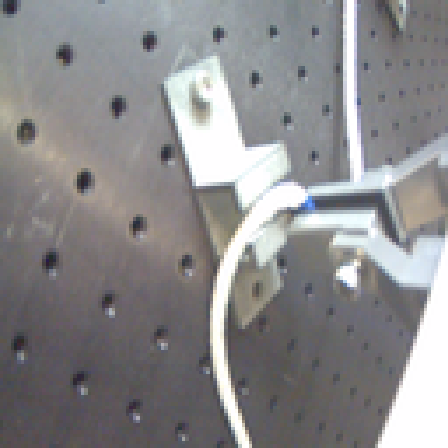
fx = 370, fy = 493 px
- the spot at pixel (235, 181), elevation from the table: 2.8 centimetres
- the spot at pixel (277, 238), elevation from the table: 2.8 centimetres
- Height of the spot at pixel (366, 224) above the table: 7.0 centimetres
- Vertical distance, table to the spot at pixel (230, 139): 0.0 centimetres
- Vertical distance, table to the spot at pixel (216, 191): 1.5 centimetres
